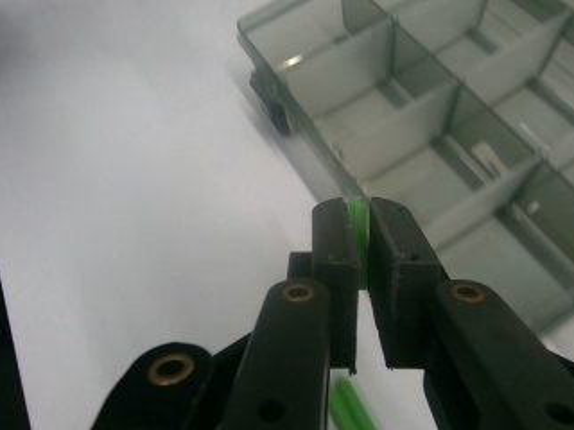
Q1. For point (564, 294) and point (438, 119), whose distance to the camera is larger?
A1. I think point (438, 119).

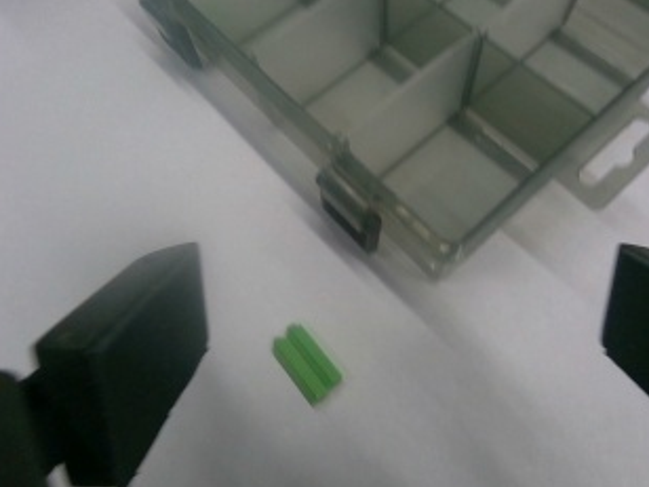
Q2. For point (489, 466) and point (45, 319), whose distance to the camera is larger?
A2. I think point (45, 319).

